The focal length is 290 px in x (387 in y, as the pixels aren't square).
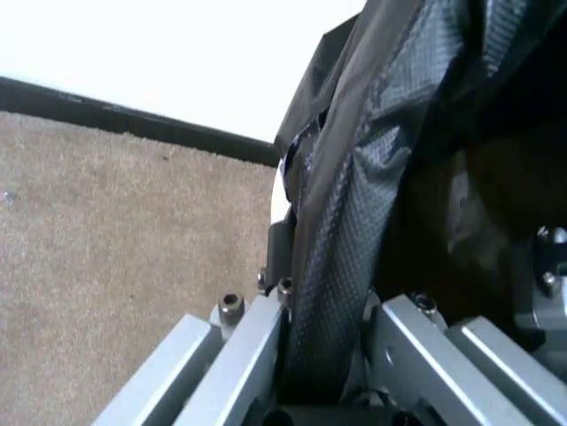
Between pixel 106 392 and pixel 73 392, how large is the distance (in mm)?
40

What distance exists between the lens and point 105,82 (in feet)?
1.612

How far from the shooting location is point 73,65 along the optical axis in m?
0.462

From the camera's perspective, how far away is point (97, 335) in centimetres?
41.9

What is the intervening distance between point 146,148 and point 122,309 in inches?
9.51

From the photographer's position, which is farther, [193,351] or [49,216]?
[49,216]

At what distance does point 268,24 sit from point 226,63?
0.298ft

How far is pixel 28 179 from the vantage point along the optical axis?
0.460m

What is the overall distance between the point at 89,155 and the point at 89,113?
59 mm

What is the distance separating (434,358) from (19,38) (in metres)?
0.605

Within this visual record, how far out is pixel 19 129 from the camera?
19.05 inches

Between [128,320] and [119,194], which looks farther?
[119,194]

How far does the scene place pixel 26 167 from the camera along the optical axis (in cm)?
46.6

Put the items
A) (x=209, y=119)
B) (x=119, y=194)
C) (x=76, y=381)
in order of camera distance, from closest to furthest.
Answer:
(x=76, y=381), (x=119, y=194), (x=209, y=119)

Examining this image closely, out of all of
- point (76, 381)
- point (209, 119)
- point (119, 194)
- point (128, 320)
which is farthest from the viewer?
point (209, 119)

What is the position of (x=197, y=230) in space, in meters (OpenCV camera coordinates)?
(-0.162, 0.022, 0.545)

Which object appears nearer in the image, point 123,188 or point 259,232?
point 123,188

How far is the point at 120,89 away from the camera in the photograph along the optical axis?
0.504m

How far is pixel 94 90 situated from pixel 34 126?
0.115 meters

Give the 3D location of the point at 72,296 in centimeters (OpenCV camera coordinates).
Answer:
(-31.6, 9.3, 42.5)

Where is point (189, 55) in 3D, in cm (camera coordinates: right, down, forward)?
(-15.4, -19.9, 47.3)

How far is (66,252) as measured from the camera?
0.442 m

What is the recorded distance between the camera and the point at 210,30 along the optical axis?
1.471 feet
